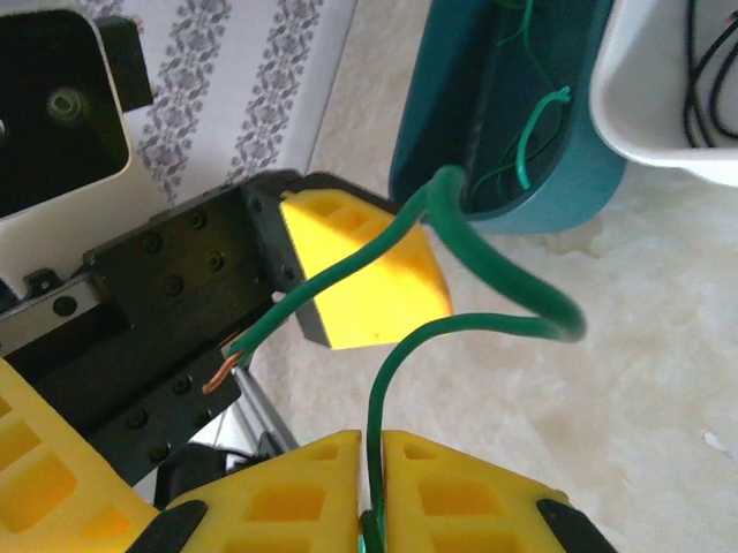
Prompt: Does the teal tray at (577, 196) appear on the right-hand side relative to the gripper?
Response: Yes

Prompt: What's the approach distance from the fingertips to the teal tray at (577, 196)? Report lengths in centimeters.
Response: 16.0 cm

